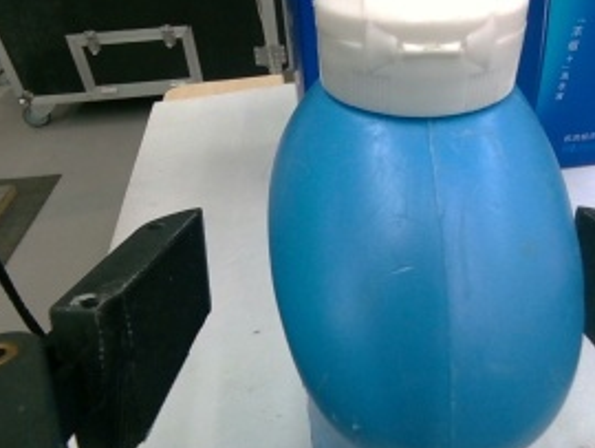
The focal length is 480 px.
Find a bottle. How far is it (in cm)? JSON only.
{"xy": [428, 276], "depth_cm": 6.2}
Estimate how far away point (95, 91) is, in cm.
181.5
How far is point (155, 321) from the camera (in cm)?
7.7
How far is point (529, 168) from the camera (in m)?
0.07
